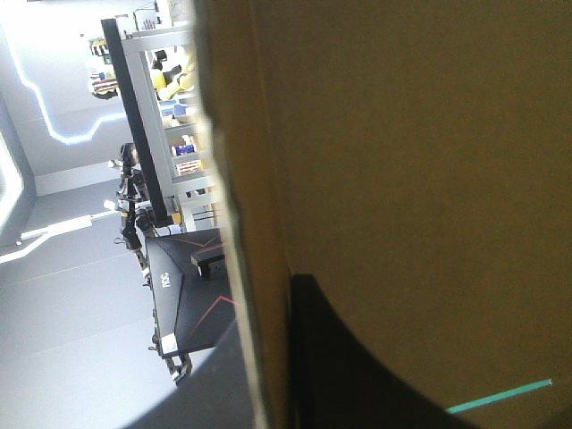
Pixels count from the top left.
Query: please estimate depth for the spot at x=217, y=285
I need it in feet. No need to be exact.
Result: The z-distance from the camera to the spot at x=217, y=285 is 5 feet.
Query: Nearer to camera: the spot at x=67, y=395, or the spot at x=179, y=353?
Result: Between the spot at x=67, y=395 and the spot at x=179, y=353, the one closer to the camera is the spot at x=179, y=353.
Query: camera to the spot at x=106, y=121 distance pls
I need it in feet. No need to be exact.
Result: The spot at x=106, y=121 appears at a camera distance of 15 feet.
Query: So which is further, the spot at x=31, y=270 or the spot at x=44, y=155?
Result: Between the spot at x=44, y=155 and the spot at x=31, y=270, the one that lies farther from the camera is the spot at x=44, y=155.
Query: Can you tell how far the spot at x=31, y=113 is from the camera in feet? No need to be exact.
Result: The distance between the lens and the spot at x=31, y=113 is 14 feet.
